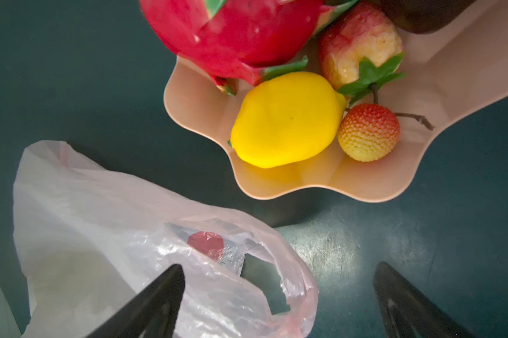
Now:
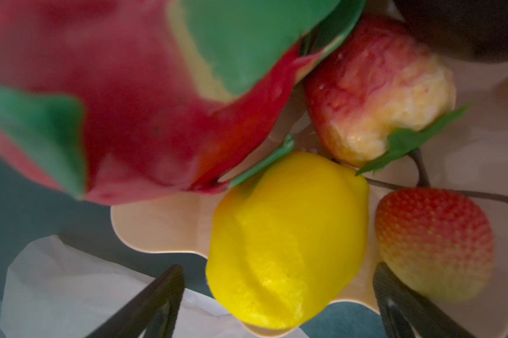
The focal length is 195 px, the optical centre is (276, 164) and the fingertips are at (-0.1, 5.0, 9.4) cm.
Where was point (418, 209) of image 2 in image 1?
[364, 112]
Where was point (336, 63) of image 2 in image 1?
[342, 22]
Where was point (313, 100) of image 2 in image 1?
[323, 43]
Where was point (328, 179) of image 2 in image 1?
[322, 86]
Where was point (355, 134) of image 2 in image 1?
[342, 61]
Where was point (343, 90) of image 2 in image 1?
[342, 36]
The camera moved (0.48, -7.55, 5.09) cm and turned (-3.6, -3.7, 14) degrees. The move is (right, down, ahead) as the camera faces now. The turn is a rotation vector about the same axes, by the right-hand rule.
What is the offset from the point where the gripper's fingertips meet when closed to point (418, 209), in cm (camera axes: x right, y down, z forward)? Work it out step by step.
Match in image 1: (364, 112)
Lens distortion: small
With the camera's turn undone = (364, 112) rotated by (3.6, 3.7, -14) degrees = (364, 74)
Disparity in y = 74 - 209 = -135 px
Pixels from centre = 74 - 164 = -90 px
Depth = (focal length * move down - pixels from centre * move ahead) / disparity = (195 * (-7.55) - (-90) * 5.09) / (-135) = (-1472.25 - (-458.1)) / (-135) = -1014.15 / (-135) = 7.5 cm
Right of the camera = (x - centre x) * depth / focal length = (418 - 276) * 7.5 / 195 = 5.5 cm
Down from the camera = (y - centre y) * depth / focal length = (209 - 164) * 7.5 / 195 = 1.7 cm
From the fingertips = (right, down, depth) - fingertips = (5.5, 1.7, 7.5) - (-0.1, 5.0, 9.4) = (5.6, -3.3, -1.9) cm
Is that point where the fingertips would close? no
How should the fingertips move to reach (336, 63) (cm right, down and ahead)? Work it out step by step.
Match in image 1: (342, 22)
Lens distortion: small, but non-square pixels can throw off triangulation
Estimated depth: about 7.9 cm
Right of the camera: about 2.4 cm
Down from the camera: about -3.9 cm
From the fingertips = (right, down, depth) - fingertips = (2.4, -3.9, 7.9) - (-0.1, 5.0, 9.4) = (2.5, -8.9, -1.5) cm
Is that point where the fingertips would close? no
